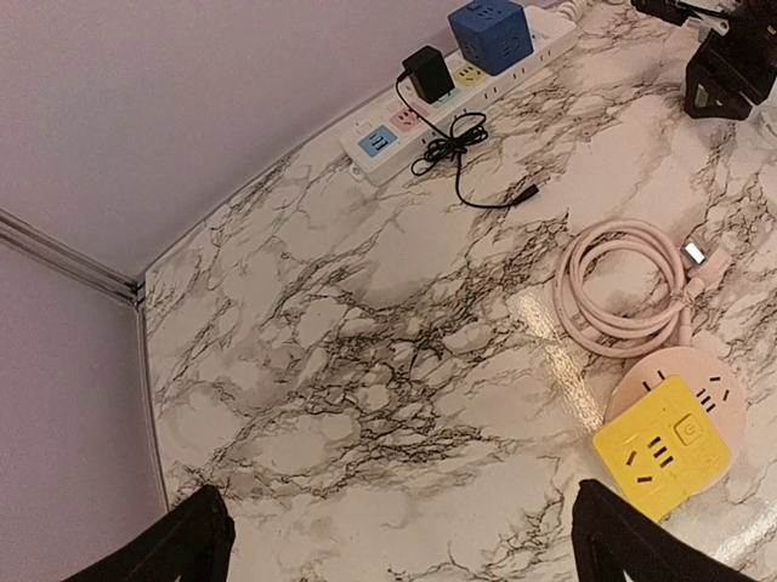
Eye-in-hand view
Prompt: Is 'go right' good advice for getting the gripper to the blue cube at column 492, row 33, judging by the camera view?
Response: Yes.

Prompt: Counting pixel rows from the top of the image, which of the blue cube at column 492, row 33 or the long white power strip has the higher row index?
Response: The long white power strip.

